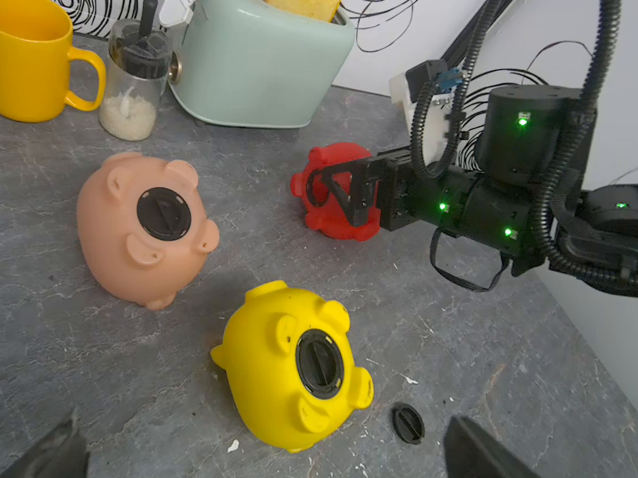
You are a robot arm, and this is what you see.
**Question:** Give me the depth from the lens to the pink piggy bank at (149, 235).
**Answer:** 28.8 centimetres.

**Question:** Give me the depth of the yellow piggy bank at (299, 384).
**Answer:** 26.8 centimetres.

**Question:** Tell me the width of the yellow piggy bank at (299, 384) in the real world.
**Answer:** 9.6 centimetres.

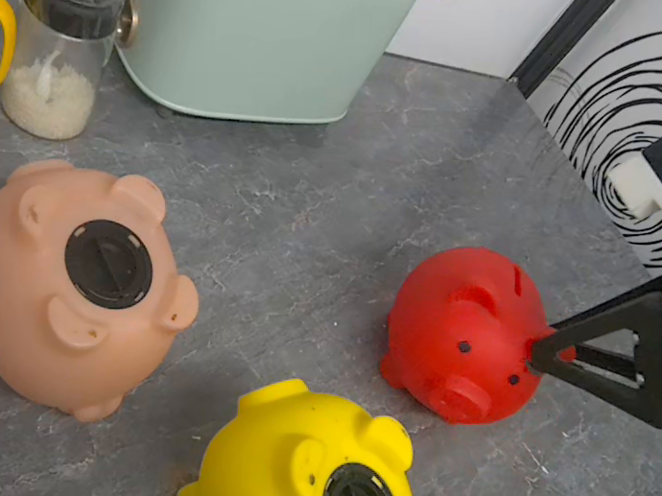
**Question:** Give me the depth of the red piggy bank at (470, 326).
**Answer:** 40.5 centimetres.

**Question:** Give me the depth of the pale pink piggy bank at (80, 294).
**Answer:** 29.1 centimetres.

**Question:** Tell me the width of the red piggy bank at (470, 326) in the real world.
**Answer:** 9.0 centimetres.

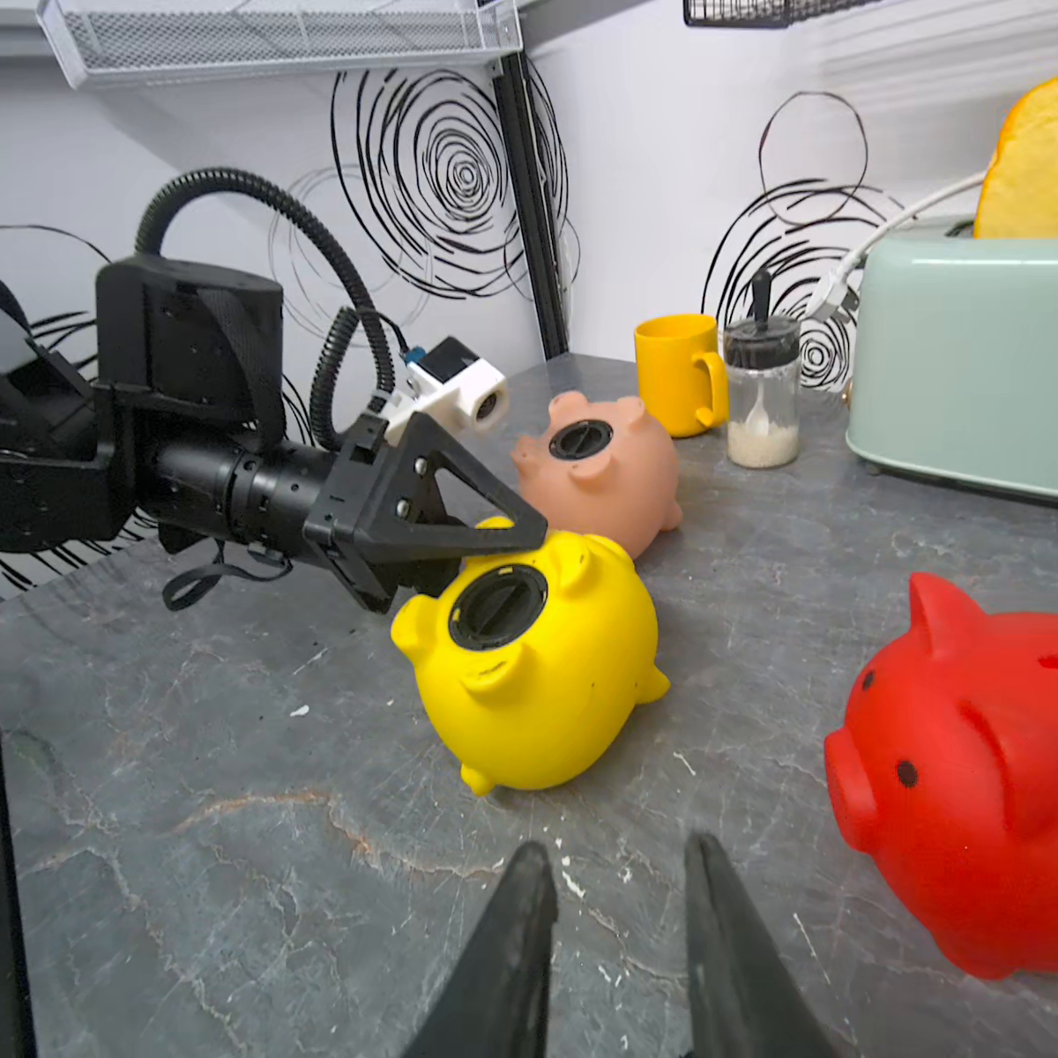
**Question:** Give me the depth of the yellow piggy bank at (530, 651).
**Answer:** 23.3 centimetres.

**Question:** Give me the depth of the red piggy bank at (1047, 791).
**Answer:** 14.9 centimetres.

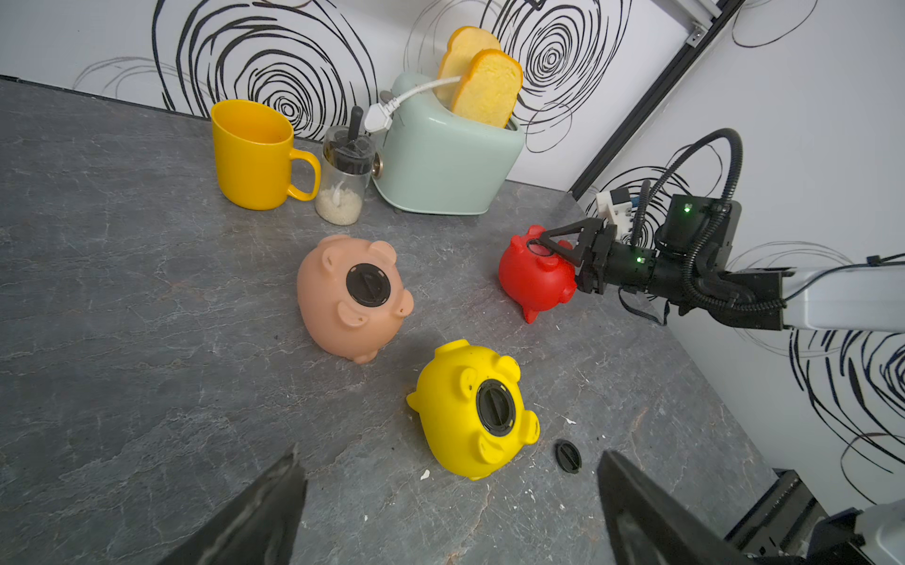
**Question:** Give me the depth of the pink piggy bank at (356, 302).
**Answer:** 28.8 centimetres.

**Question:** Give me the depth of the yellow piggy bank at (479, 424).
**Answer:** 26.8 centimetres.

